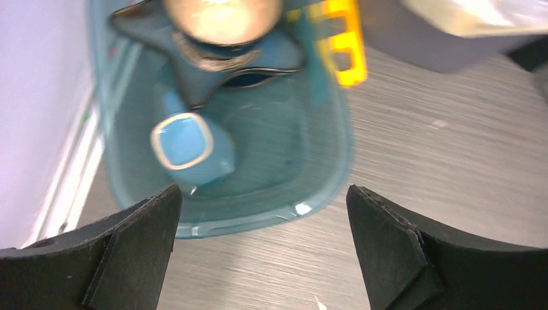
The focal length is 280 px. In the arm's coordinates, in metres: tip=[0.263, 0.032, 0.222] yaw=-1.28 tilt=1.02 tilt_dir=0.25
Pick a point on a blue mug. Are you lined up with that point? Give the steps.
Blue mug: pixel (192, 146)
Spot straight below the gripper: (260, 194)
Gap right in the image ≈ -0.066 m
Gap up in the image ≈ 0.043 m
Image right, in the arm's axes = (cos(yaw), sin(yaw)) = (cos(-1.28), sin(-1.28)) = (0.287, -0.958)
Image up, in the arm's axes = (-sin(yaw), cos(yaw)) = (0.958, 0.287)
Move = gap right × image right + gap up × image up = -0.066 × (0.287, -0.958) + 0.043 × (0.958, 0.287) = (0.022, 0.076) m
New position = tip + move = (0.263, 0.032) + (0.022, 0.076) = (0.285, 0.108) m
Length of the move = √(0.022² + 0.076²) = 0.079 m
Lined up (within 0.02 m)? 0.079 ≥ 0.02, so no
